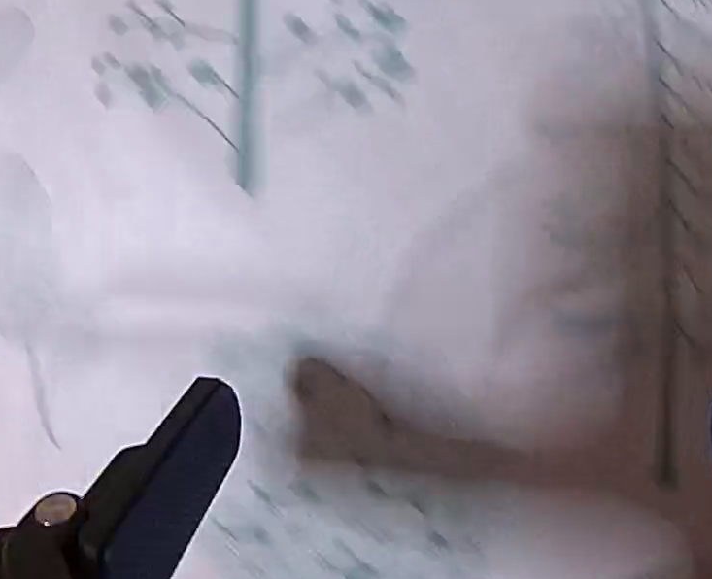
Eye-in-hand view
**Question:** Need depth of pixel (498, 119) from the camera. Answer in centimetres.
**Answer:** 13.4 cm.

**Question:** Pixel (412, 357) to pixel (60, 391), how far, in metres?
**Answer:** Estimated: 0.101 m.

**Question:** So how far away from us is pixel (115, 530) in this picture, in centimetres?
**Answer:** That's 7.5 cm.

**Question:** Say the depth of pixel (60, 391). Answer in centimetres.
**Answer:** Maybe 15.5 cm.

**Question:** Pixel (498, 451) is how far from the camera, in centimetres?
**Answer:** 14.0 cm or so.

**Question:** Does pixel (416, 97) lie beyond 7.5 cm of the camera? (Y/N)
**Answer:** Y

